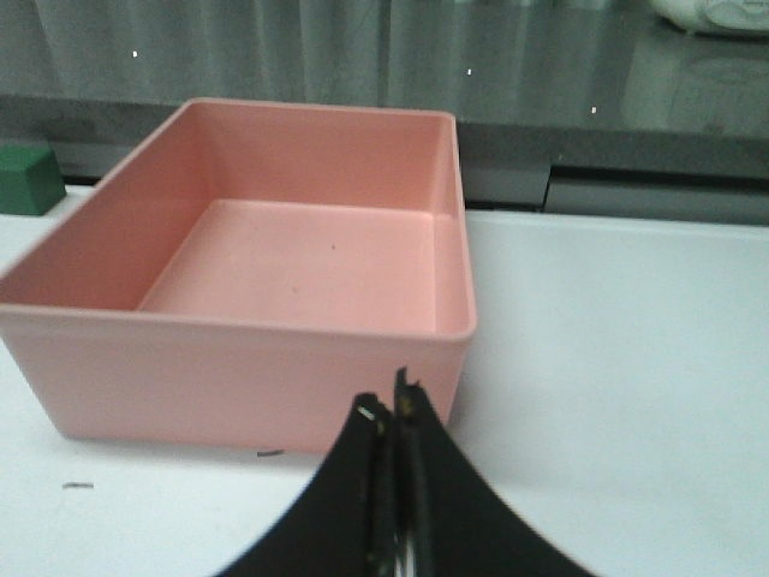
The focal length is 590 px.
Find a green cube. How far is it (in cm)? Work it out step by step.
Pixel: (30, 177)
Endpoints: (33, 147), (33, 214)
Size in pixels = 214 - 147 = 67 px
True size ~ 6.4 cm
Distance = focal length * true size / size in pixels = 590 * 6.4 / 67 = 56.4 cm
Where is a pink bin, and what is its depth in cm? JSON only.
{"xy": [249, 277], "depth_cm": 47.8}
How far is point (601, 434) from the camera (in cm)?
36.0
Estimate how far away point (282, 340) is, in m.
0.279
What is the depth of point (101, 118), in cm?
56.2
